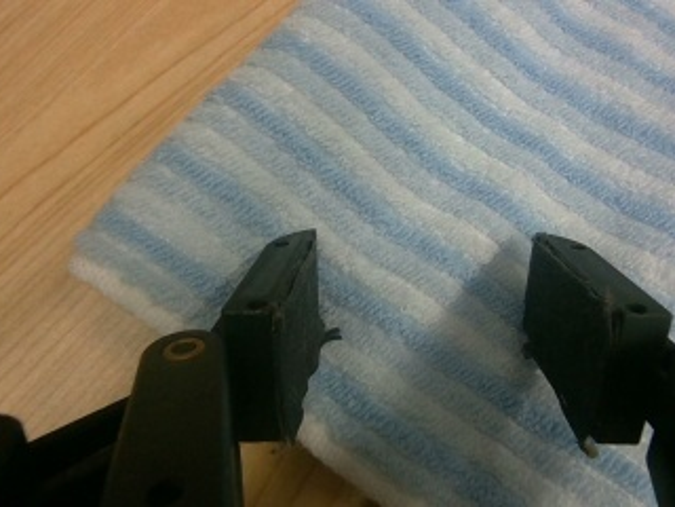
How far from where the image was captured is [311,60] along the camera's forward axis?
139 mm

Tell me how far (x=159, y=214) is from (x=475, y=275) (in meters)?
0.074

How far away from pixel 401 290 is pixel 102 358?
0.250 ft

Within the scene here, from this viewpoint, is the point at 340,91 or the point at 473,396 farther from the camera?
the point at 340,91

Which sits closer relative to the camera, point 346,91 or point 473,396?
point 473,396

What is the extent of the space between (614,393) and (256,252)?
7.7 cm

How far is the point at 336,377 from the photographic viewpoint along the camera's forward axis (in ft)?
0.326

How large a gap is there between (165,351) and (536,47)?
141 mm

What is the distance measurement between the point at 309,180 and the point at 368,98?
0.109ft

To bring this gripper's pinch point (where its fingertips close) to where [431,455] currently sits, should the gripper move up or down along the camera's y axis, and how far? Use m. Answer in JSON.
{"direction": "down", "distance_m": 0.035}

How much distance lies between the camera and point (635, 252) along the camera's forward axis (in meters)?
0.115

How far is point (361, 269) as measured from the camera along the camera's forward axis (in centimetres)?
10.7

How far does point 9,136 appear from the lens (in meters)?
0.132

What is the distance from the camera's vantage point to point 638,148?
133 millimetres

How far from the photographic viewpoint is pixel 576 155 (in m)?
0.133

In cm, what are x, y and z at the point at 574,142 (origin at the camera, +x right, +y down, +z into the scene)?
(7.3, -3.4, 13.4)

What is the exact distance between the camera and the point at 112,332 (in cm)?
12.1

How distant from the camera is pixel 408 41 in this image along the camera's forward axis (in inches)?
5.53

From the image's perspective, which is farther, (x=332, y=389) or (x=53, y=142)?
(x=53, y=142)

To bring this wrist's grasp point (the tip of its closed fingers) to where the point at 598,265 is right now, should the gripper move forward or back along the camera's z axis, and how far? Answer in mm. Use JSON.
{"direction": "back", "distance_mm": 29}

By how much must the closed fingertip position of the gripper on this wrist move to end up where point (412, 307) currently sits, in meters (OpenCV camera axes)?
(-0.004, 0.005, -0.009)

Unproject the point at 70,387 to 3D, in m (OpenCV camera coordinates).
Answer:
(-0.064, 0.033, 0.117)

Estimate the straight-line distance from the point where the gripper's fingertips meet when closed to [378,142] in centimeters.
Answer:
4.6

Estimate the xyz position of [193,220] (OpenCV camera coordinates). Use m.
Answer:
(-0.032, -0.007, 0.107)

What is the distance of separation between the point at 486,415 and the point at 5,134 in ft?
0.470
